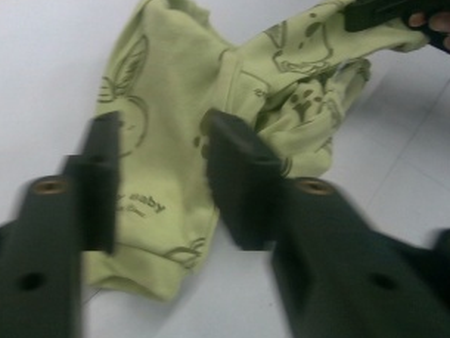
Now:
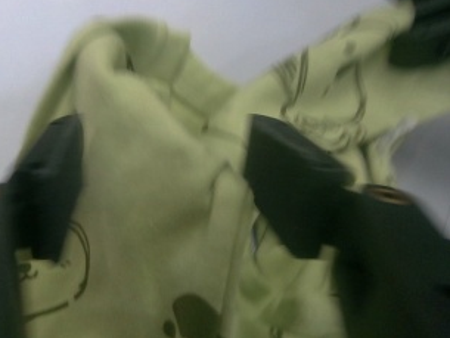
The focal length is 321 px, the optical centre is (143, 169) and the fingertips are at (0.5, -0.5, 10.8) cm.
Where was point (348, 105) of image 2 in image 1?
[318, 55]
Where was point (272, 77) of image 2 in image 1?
[263, 37]
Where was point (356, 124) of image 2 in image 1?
[323, 62]
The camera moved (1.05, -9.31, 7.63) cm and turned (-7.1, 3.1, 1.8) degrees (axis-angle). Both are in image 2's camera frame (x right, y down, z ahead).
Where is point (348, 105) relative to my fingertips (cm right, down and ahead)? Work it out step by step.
In image 1: (318, 55)
Lens distortion: small
With the camera's turn undone = (318, 55) rotated by (7.1, -3.1, -1.8) degrees = (300, 6)
Disparity in y = 6 - 105 = -99 px
Pixels from centre = 6 - 169 = -163 px
Depth = (focal length * move down - pixels from centre * move ahead) / disparity = (321 * (-9.31) - (-163) * 7.63) / (-99) = (-2988.51 - (-1243.69)) / (-99) = -1744.82 / (-99) = 17.6 cm
Right of the camera: about 11.4 cm
Down from the camera: about -3.6 cm
From the fingertips = (right, down, depth) - fingertips = (11.4, -3.6, 17.6) - (0.5, -0.5, 10.8) = (10.9, -3.1, 6.8) cm
Would the fingertips close on that exact spot? no
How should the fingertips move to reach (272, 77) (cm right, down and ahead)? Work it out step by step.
In image 1: (263, 37)
Lens distortion: small
With the camera's turn undone = (263, 37) rotated by (7.1, -3.1, -1.8) degrees = (245, -13)
Disparity in y = -13 - 77 = -90 px
Pixels from centre = -13 - 169 = -182 px
Depth = (focal length * move down - pixels from centre * move ahead) / disparity = (321 * (-9.31) - (-182) * 7.63) / (-90) = (-2988.51 - (-1388.66)) / (-90) = -1599.85 / (-90) = 17.8 cm
Right of the camera = (x - centre x) * depth / focal length = (272 - 143) * 17.8 / 321 = 7.2 cm
Down from the camera = (y - centre y) * depth / focal length = (77 - 169) * 17.8 / 321 = -5.1 cm
From the fingertips = (right, down, depth) - fingertips = (7.2, -5.1, 17.8) - (0.5, -0.5, 10.8) = (6.7, -4.6, 7.0) cm
Would the fingertips close on that exact spot? no
